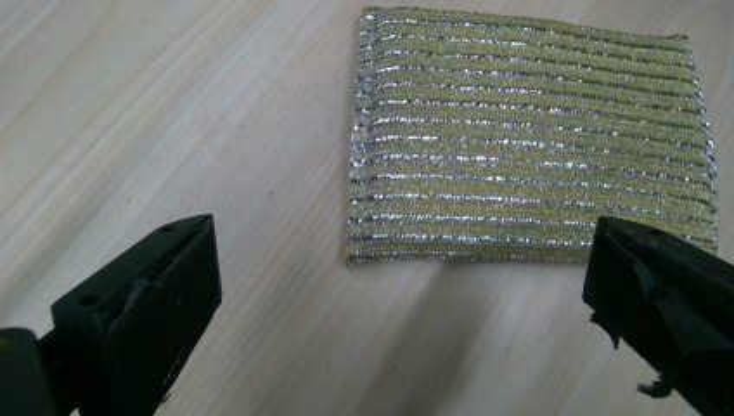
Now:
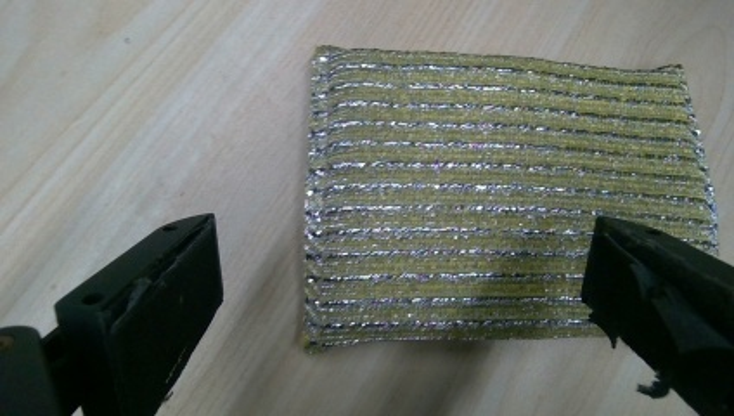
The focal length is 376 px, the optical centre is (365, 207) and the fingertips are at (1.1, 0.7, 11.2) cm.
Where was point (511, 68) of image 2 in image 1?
[535, 27]
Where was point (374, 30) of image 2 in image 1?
out of view
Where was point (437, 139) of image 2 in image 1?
[469, 83]
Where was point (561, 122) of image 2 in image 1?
[578, 74]
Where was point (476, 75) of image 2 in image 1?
[505, 32]
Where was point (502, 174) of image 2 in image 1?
[526, 114]
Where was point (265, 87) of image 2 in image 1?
[316, 42]
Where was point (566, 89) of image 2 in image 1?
[584, 47]
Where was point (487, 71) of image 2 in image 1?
[514, 29]
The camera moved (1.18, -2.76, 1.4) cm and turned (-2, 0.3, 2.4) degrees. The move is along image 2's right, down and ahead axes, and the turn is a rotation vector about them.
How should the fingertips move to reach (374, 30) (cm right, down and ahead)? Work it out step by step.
Match in image 1: out of view, so can't triangulate
Depth ~ 13.0 cm
Right of the camera = (x - centre x) * depth / focal length = (374 - 365) * 13.0 / 376 = 0.3 cm
Down from the camera = (y - centre y) * depth / focal length = (30 - 207) * 13.0 / 376 = -6.1 cm
From the fingertips = (right, down, depth) - fingertips = (0.3, -6.1, 13.0) - (1.1, 0.7, 11.2) = (-0.8, -6.8, 1.8) cm
Between the fingers? no
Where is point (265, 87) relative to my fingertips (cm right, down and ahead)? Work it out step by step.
Match in image 1: (316, 42)
Lens distortion: small
Without the rotation = (316, 42) rotated by (2, -0.3, -2.4) degrees = (306, 28)
Disparity in y = 28 - 87 = -59 px
Pixels from centre = 28 - 207 = -179 px
Depth = (focal length * move down - pixels from centre * move ahead) / disparity = (376 * (-2.76) - (-179) * 1.4) / (-59) = (-1037.76 - (-250.6)) / (-59) = -787.16 / (-59) = 13.3 cm
Right of the camera = (x - centre x) * depth / focal length = (265 - 365) * 13.3 / 376 = -3.5 cm
Down from the camera = (y - centre y) * depth / focal length = (87 - 207) * 13.3 / 376 = -4.2 cm
From the fingertips = (right, down, depth) - fingertips = (-3.5, -4.2, 13.3) - (1.1, 0.7, 11.2) = (-4.6, -4.9, 2.1) cm
Between the fingers? no
